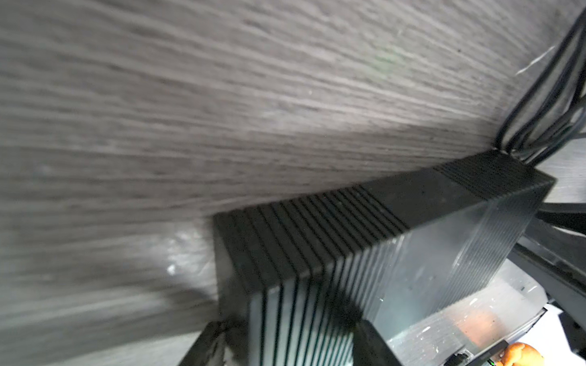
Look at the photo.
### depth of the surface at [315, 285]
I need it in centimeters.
Roughly 6.9cm.

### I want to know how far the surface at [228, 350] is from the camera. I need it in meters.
About 0.090m from the camera.

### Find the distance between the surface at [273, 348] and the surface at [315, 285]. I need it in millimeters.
Best guess: 21mm.

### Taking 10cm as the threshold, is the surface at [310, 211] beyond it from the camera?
No

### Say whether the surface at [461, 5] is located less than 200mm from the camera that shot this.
Yes

